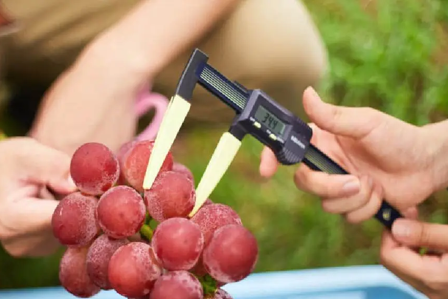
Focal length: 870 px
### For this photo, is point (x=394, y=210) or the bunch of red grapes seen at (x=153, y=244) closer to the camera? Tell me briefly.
The bunch of red grapes seen at (x=153, y=244).

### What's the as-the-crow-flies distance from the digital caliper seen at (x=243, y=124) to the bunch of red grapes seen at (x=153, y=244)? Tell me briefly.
It's about 12.1 cm.

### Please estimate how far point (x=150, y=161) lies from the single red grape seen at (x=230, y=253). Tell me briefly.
I'd say 8.5 cm.

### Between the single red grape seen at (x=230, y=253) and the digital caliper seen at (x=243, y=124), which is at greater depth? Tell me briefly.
Farther: the digital caliper

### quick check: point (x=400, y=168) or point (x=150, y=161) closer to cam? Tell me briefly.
I'd say point (x=150, y=161).

